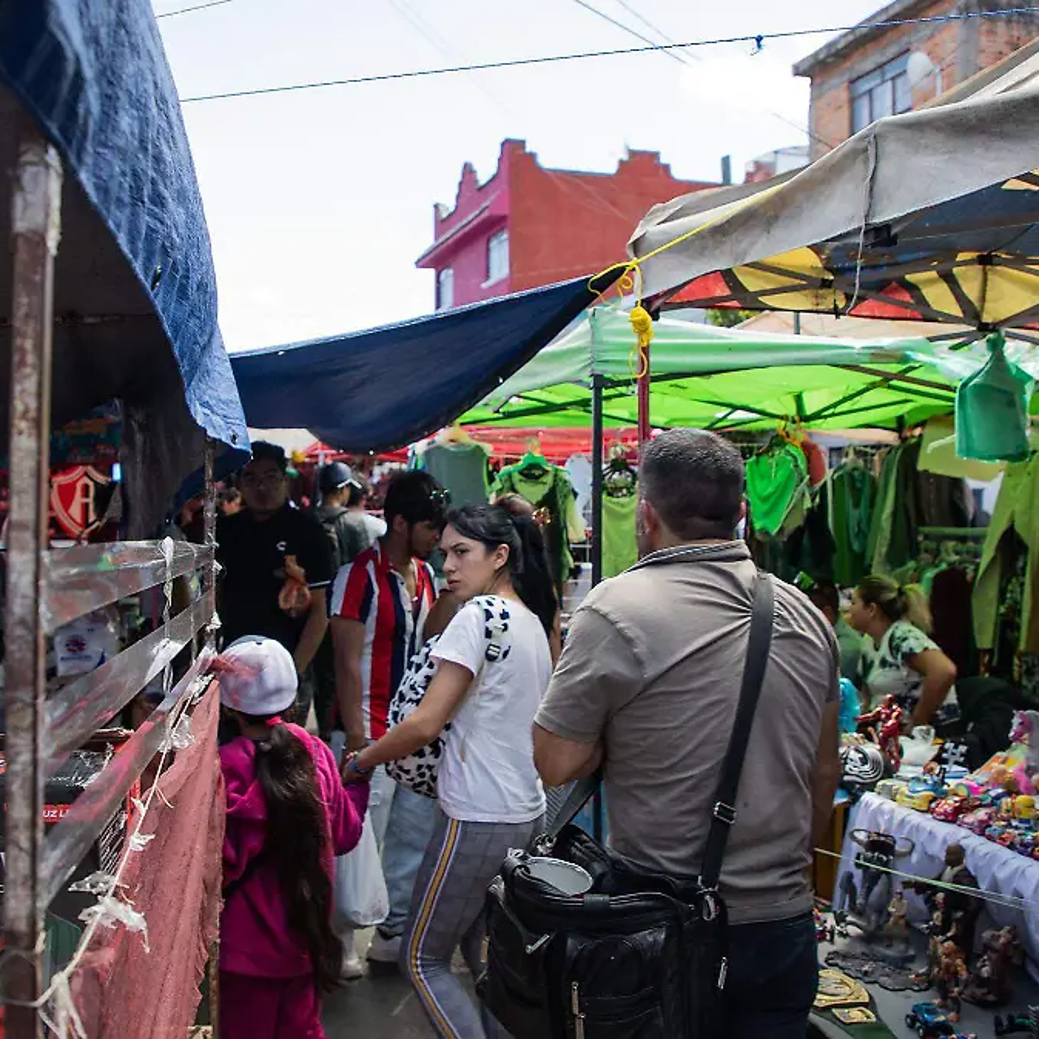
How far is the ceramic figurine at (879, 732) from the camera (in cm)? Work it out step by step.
Opposite edges: (893, 696), (893, 771)
Actual span ~ 37.2 cm
Span in pixels = 771 - 696 = 75 px
Focal length ~ 1040 px
Distance = focal length * actual span / span in pixels = 1040 * 37.2 / 75 = 515.8 cm
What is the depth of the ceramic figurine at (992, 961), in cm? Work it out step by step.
Opposite edges: (1008, 925), (982, 1006)
Actual span ~ 30.9 cm
Span in pixels = sqrt((1008 - 982)**2 + (1006 - 925)**2) = 85 px
Distance = focal length * actual span / span in pixels = 1040 * 30.9 / 85 = 378.1 cm
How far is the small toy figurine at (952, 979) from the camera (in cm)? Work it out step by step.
Opposite edges: (953, 940), (948, 1018)
Actual span ~ 29.2 cm
Span in pixels = sqrt((953 - 948)**2 + (1018 - 940)**2) = 78 px
Distance = focal length * actual span / span in pixels = 1040 * 29.2 / 78 = 389.3 cm
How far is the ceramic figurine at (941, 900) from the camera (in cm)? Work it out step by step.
Opposite edges: (958, 843), (966, 955)
Actual span ~ 43.0 cm
Span in pixels = sqrt((966 - 958)**2 + (955 - 843)**2) = 112 px
Distance = focal length * actual span / span in pixels = 1040 * 43.0 / 112 = 399.3 cm
